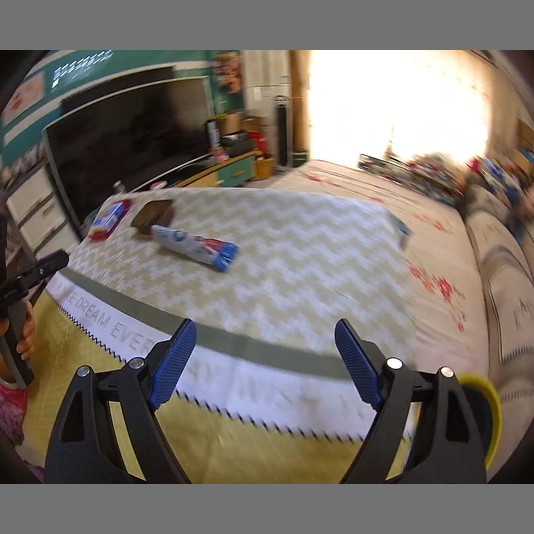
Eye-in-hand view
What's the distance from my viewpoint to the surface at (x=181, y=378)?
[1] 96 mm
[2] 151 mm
2

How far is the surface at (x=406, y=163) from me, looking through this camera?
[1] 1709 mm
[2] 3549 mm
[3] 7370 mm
1

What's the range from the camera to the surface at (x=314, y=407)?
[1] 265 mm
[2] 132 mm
2

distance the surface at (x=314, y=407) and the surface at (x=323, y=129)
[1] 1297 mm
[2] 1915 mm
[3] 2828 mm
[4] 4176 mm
3

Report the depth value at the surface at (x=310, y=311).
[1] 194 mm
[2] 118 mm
1

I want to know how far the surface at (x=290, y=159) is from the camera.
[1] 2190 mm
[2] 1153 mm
1

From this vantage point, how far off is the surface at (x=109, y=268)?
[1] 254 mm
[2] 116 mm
1

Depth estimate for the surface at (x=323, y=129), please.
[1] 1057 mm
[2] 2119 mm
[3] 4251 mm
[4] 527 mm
2

